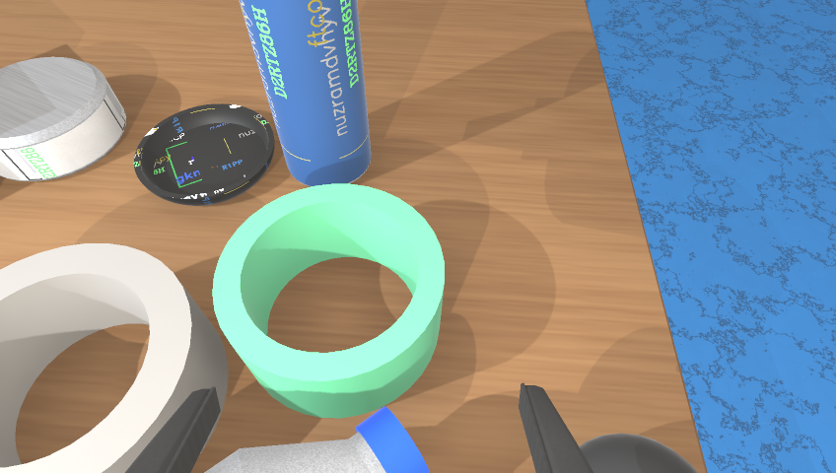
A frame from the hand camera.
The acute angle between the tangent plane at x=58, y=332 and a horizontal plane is 90°.
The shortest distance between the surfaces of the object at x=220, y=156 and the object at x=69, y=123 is 24 millimeters.
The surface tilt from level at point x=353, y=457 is 34°.
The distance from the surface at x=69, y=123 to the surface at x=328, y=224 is 173 millimeters.
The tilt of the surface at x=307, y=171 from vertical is 0°.
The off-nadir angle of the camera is 36°.
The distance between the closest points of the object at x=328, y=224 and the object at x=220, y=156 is 53 millimeters.
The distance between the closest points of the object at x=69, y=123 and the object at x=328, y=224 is 146 millimeters.
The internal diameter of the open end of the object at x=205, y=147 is 76 millimeters.
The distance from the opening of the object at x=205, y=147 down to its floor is 10 millimeters.
